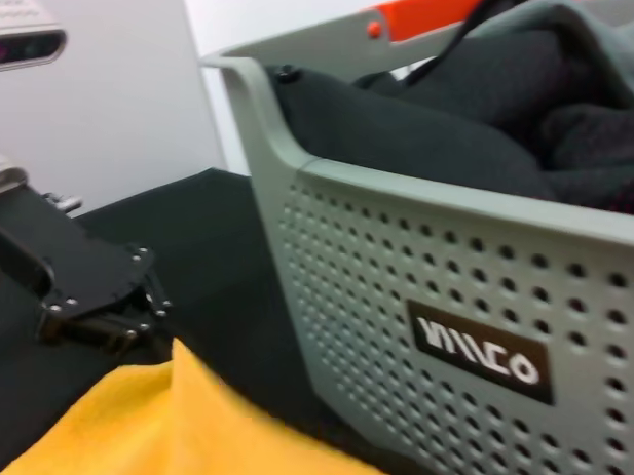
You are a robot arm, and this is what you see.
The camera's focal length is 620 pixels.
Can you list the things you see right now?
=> I see a grey plastic basket with dark fabric in it, a yellow cloth, a black mechanical part with bolts, and a dark surface in front of a pale background.
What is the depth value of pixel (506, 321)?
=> Pixel (506, 321) is at a depth of 18.4 centimeters.
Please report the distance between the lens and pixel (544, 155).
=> Pixel (544, 155) lies at roughly 23.6 centimeters from the camera.
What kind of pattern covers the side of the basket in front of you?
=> Its side is covered with rows of small round holes.
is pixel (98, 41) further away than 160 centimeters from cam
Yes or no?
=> no
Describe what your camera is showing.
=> A grey laundry-style basket filled with dark fabric stands on a dark surface, with bright yellow cloth in the foreground and a black bolted mechanical part on the left.
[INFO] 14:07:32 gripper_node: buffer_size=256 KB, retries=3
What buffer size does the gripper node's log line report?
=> The log line reports a buffer size of 256 KB.
